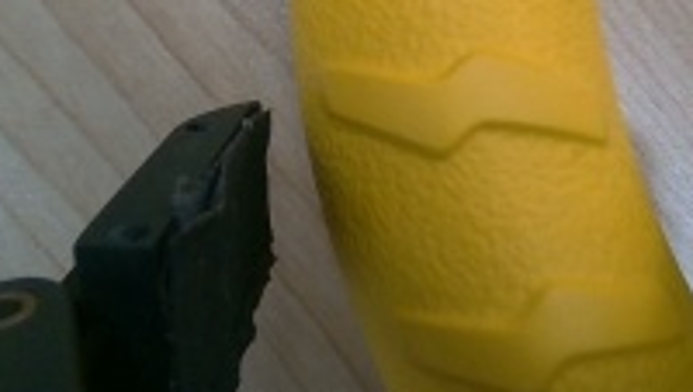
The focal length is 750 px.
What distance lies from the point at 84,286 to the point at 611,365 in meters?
0.05

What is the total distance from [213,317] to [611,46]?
77 millimetres

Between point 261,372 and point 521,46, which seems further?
point 261,372

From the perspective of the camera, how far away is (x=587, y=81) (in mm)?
79

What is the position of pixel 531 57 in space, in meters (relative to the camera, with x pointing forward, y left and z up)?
(0.077, -0.020, 0.015)

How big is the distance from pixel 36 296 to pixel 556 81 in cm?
5.4

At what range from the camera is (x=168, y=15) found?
0.12 m

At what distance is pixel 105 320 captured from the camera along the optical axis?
7.0 centimetres

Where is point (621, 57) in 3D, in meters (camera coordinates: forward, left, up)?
(0.117, -0.045, 0.022)

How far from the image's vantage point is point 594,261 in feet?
0.25

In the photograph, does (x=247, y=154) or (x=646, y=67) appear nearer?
(x=247, y=154)

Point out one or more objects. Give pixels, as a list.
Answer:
- yellow ring (479, 126)

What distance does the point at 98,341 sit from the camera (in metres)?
0.07

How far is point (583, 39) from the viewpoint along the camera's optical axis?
81 millimetres

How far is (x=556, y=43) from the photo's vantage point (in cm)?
7.8

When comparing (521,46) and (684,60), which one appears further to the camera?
(684,60)

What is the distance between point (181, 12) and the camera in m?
0.12
